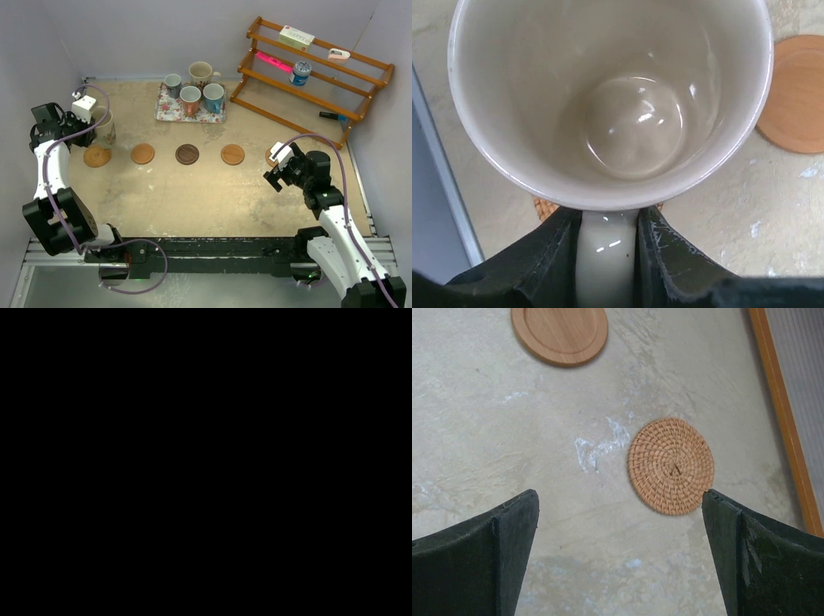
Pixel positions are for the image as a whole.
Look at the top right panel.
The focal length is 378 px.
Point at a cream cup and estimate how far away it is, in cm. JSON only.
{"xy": [608, 58], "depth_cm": 17.0}
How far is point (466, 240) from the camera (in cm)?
33.0
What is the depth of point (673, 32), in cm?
15.1
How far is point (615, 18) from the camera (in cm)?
15.4
